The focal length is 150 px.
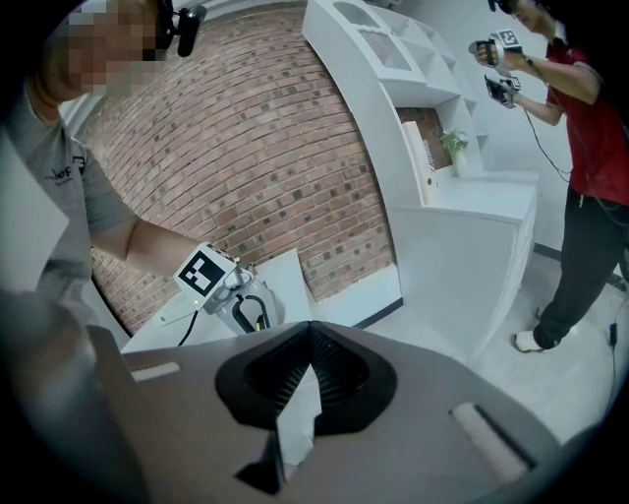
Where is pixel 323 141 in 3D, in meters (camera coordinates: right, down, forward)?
(0.048, -0.534, 0.632)

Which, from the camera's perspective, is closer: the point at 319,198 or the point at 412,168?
the point at 412,168

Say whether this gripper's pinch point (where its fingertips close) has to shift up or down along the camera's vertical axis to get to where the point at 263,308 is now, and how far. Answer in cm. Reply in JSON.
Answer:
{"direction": "down", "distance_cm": 5.4}

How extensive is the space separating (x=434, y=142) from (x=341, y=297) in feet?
4.018

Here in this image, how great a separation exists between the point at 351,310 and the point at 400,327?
14.08 inches

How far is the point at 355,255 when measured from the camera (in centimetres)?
84.3

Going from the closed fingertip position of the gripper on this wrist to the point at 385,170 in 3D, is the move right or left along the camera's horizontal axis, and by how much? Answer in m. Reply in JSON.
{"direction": "right", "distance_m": 0.332}

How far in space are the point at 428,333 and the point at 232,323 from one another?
1044 mm

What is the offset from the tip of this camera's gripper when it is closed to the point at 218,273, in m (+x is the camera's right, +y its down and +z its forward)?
(-0.138, -0.018, 0.095)

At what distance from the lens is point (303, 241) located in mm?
758

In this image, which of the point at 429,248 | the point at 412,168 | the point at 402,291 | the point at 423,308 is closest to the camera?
the point at 412,168

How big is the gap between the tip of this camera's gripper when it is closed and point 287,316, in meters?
0.219

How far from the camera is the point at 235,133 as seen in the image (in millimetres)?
541

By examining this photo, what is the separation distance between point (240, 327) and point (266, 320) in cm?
5.0

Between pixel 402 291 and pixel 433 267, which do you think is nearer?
pixel 433 267

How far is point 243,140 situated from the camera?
560mm

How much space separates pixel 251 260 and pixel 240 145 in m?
0.565

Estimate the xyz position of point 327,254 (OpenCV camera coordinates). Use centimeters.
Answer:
(7.5, 2.3, 80.6)

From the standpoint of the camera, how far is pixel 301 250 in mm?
770

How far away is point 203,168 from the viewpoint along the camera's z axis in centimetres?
55.6

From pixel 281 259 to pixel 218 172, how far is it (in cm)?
51.0

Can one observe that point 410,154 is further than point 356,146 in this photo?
No

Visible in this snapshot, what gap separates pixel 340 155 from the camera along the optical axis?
66.7 centimetres

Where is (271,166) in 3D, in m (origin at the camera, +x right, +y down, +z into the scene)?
(-0.197, -0.388, 0.625)

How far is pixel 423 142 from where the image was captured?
405mm

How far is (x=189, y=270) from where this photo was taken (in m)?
0.181

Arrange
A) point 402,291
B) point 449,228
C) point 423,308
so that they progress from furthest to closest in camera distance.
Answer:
point 402,291 > point 423,308 > point 449,228
